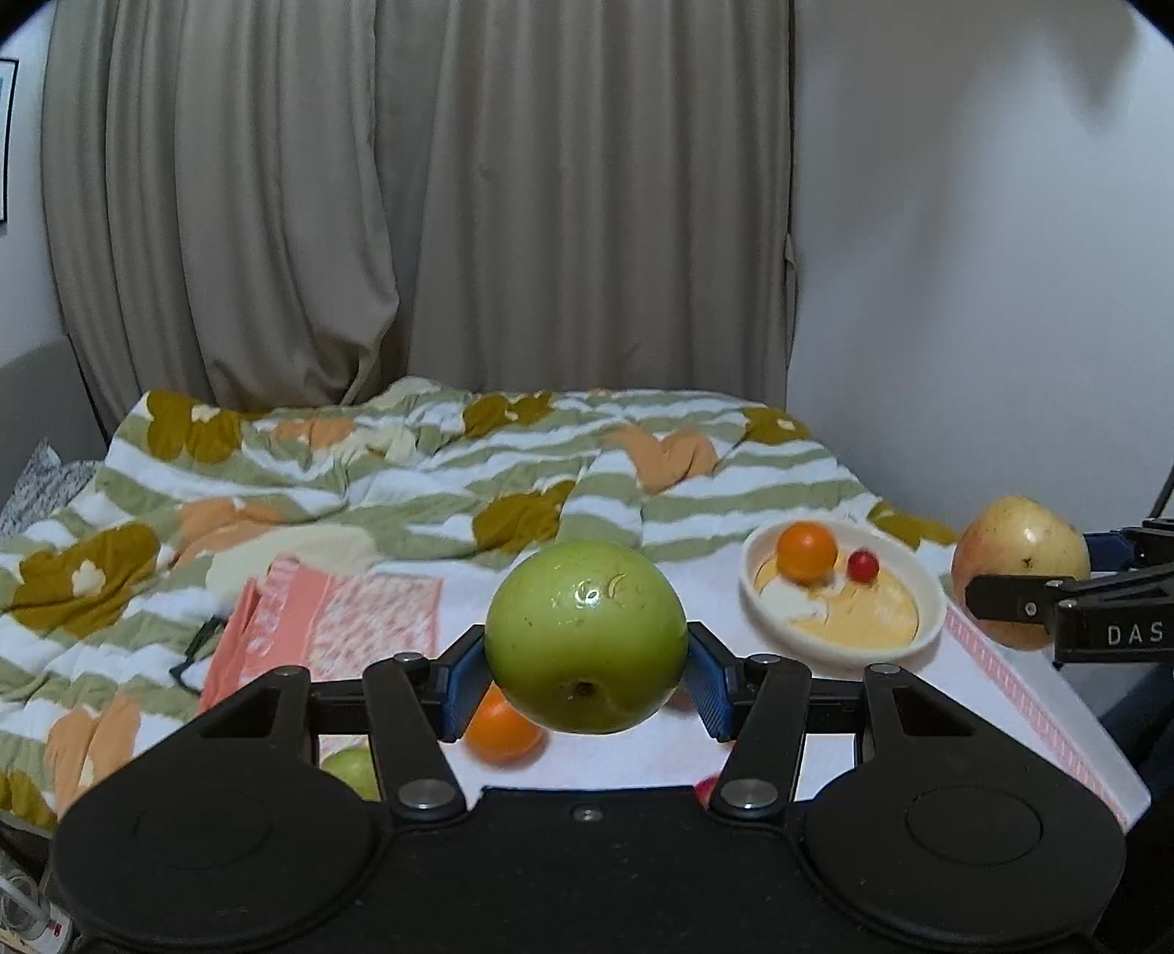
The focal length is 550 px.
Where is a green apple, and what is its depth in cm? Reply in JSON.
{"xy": [585, 624], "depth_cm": 12.1}
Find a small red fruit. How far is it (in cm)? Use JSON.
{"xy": [862, 564], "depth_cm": 47.2}
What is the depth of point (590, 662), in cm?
11.9
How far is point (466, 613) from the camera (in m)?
0.450
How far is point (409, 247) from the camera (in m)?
1.221
